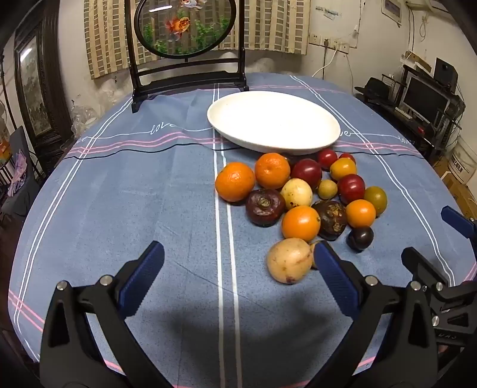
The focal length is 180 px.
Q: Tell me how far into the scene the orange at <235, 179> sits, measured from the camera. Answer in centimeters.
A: 19.3 cm.
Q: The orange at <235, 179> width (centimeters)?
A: 3.8 cm.
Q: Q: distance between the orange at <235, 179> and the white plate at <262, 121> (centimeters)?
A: 20.5 cm.
